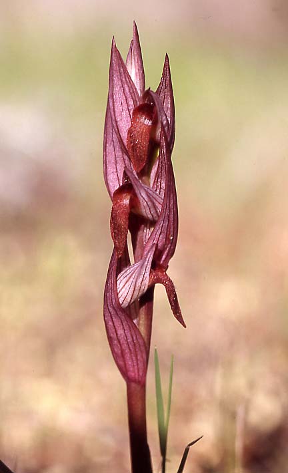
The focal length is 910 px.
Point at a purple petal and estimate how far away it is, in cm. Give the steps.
Pixel: (167, 211)
Edges: (162, 128), (165, 269)
Size in the image = sqrt((165 - 162)**2 + (269 - 128)**2) = 141 px
Actual size ~ 2.6 cm
Depth = focal length * actual size / size in the image = 910 * 2.6 / 141 = 16.8 cm
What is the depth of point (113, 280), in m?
0.16
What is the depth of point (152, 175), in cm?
16.8
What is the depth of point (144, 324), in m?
0.17
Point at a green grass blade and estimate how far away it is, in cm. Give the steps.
Pixel: (159, 406)
Edges: (155, 348), (163, 460)
Size in the image = sqrt((163 - 155)**2 + (460 - 348)**2) = 112 px
Actual size ~ 2.2 cm
Depth = focal length * actual size / size in the image = 910 * 2.2 / 112 = 17.9 cm
